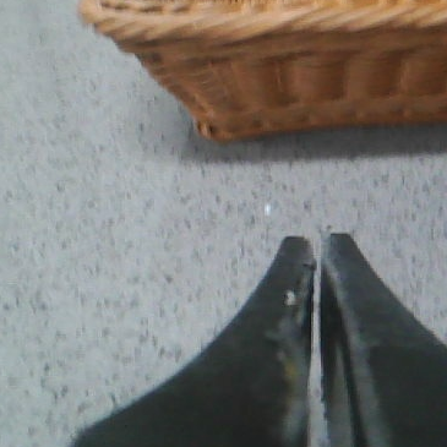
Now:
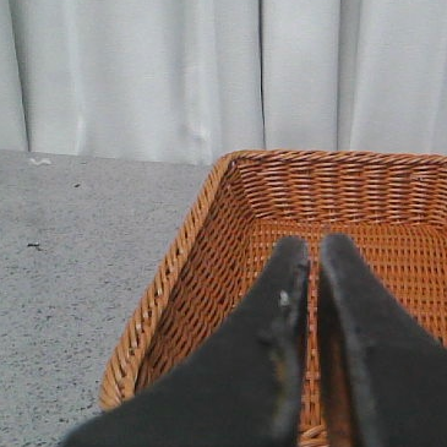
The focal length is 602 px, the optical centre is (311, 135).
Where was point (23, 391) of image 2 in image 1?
[23, 87]
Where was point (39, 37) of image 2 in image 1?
out of view
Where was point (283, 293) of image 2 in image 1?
on the gripper
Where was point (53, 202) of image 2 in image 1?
out of view
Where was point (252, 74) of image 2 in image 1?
out of view
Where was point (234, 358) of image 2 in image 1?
on the gripper
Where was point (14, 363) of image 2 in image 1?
[10, 70]
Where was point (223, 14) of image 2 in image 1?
out of view
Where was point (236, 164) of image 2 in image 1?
out of view
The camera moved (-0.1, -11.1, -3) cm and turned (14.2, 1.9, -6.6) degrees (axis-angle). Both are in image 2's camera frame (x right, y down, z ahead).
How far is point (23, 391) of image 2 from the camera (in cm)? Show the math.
In image 1: (23, 87)
Lens distortion: small
With the camera's turn undone = (23, 87) rotated by (-14.2, -1.9, 6.6) degrees = (-4, 202)
Shift in y = 202 - 391 = -189 px
Pixels from centre = 202 - 135 = 67 px
Depth = (focal length · move down - pixels from centre · move ahead) / shift = (602 · (-11.1) - 67 · (-3)) / (-189) = (-6682.2 - (-201)) / (-189) = -6481.2 / (-189) = 34.3 cm
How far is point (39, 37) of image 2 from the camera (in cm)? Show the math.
In image 1: out of view, so can't triangulate
Depth by eye ≈ 68.6 cm
